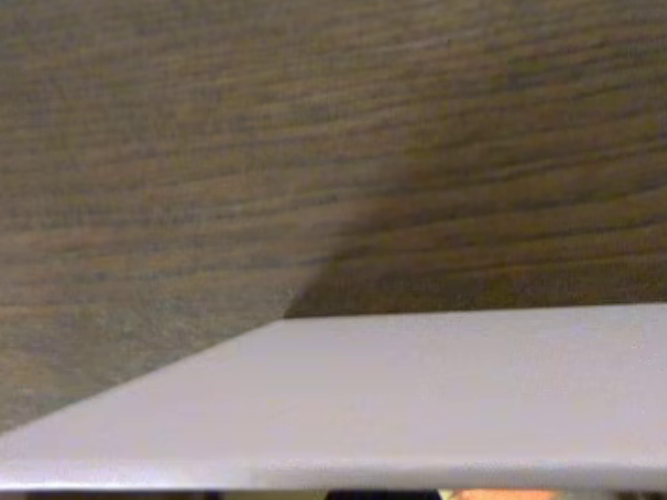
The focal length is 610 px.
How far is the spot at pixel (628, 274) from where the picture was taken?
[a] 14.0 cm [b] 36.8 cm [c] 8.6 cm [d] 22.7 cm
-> [a] 14.0 cm
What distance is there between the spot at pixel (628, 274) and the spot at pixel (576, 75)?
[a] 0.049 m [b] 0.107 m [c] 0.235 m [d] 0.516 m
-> [a] 0.049 m
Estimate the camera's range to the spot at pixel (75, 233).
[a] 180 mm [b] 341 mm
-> [a] 180 mm
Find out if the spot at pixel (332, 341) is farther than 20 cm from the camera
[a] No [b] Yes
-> [a] No
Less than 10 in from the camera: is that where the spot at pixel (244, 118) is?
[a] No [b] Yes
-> [b] Yes
